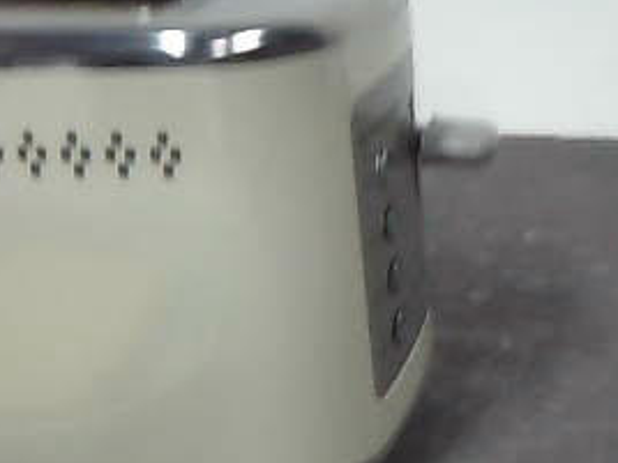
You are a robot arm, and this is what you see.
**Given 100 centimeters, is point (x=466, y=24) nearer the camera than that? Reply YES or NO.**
YES

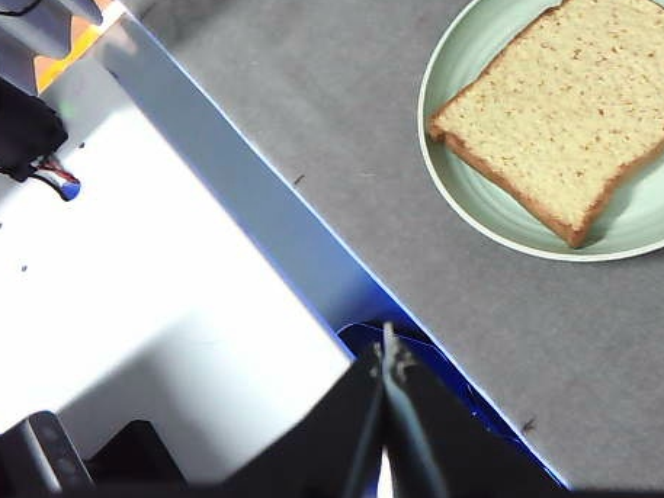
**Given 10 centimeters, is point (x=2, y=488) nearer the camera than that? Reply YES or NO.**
NO

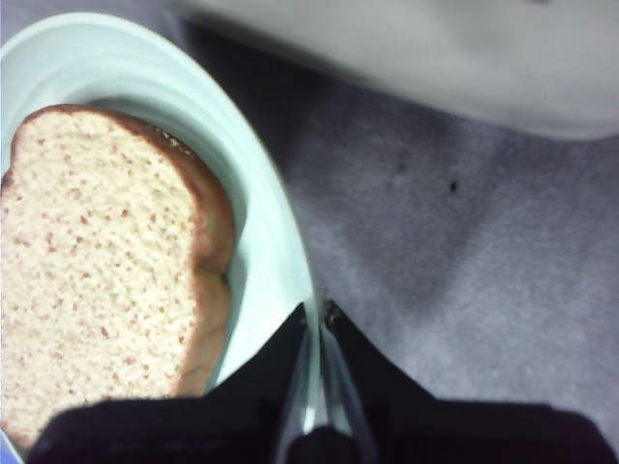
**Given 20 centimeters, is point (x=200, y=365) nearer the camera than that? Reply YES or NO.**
YES

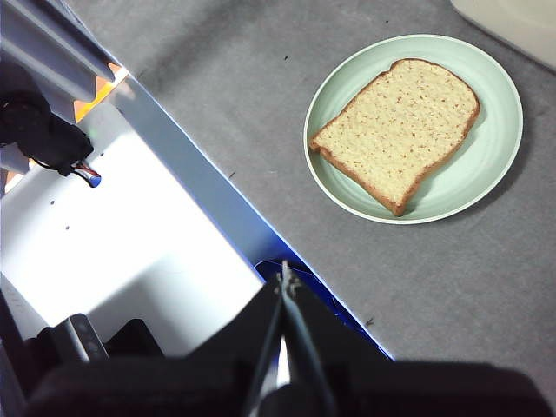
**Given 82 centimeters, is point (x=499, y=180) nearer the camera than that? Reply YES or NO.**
YES

